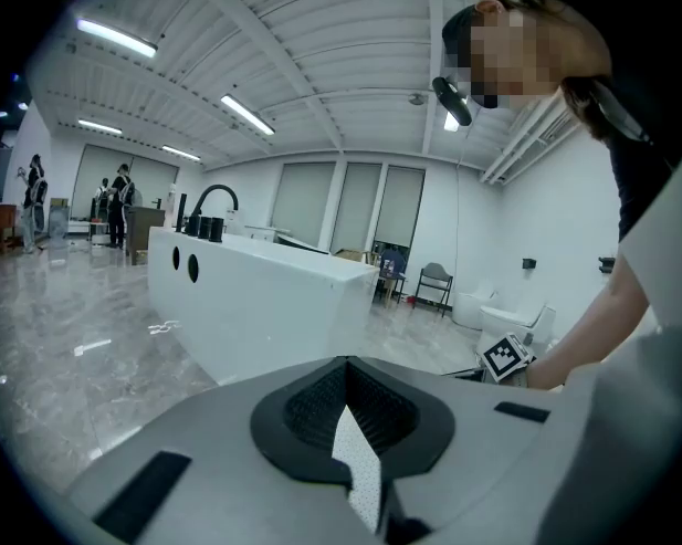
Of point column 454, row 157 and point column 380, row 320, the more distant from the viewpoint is point column 454, row 157.
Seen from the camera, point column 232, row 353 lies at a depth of 0.47m.
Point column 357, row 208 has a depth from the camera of 3.49m.
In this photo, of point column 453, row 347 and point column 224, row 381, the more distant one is point column 453, row 347.
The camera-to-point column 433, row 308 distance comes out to 2.77m.
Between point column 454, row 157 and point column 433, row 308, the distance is 2.90m.
